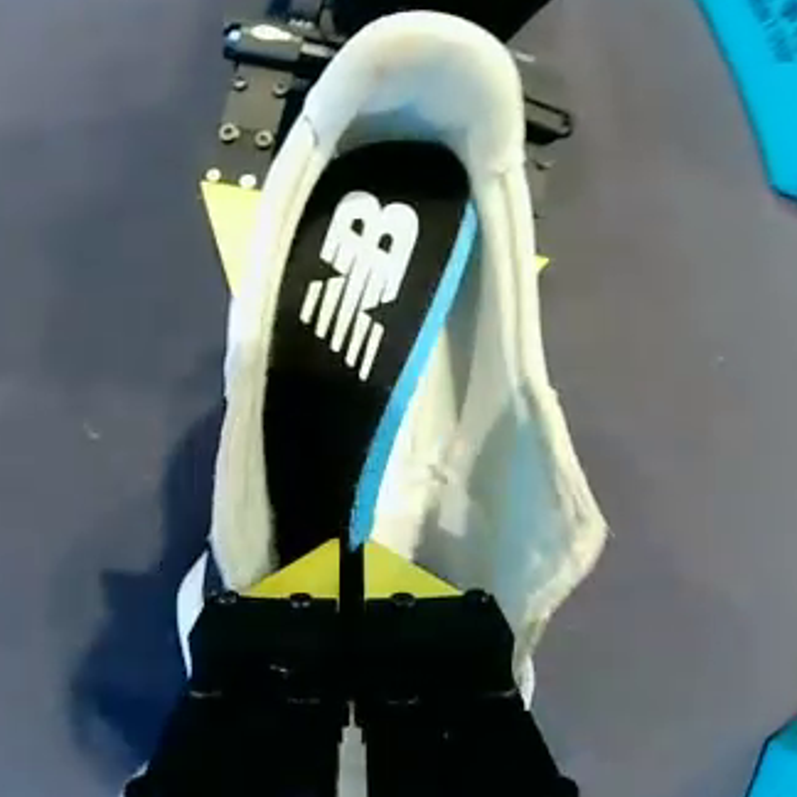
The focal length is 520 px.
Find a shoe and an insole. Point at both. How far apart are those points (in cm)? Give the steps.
Shoe: at (426, 323), depth: about 11.3 cm
Insole: at (382, 244), depth: about 12.0 cm
Difference across the image: about 2.1 cm
Depth difference = 12.0 - 11.3 = 0.7 cm
Distance = sqrt(difference across the image^2 + depth difference^2) = sqrt(2.1^2 + 0.7^2) = 2.2 cm
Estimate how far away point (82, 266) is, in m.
0.190
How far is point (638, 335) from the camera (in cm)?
22.3
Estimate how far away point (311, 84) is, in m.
0.162
